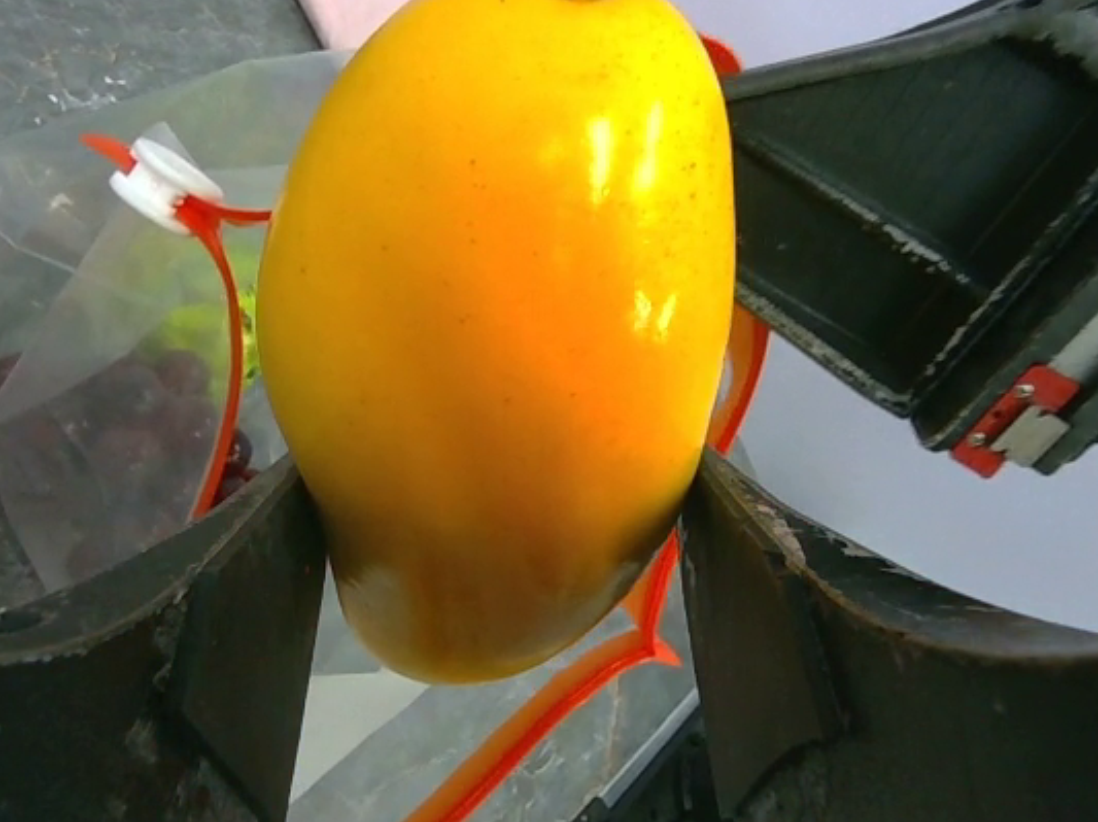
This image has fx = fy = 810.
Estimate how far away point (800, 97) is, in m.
0.136
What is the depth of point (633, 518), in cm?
10.8
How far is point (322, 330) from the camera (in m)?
0.097
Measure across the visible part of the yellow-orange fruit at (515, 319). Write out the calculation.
Real size ≈ 6.2 cm
Endpoints: (256, 319), (730, 319)
Size in pixels = 730 - 256 = 474 px
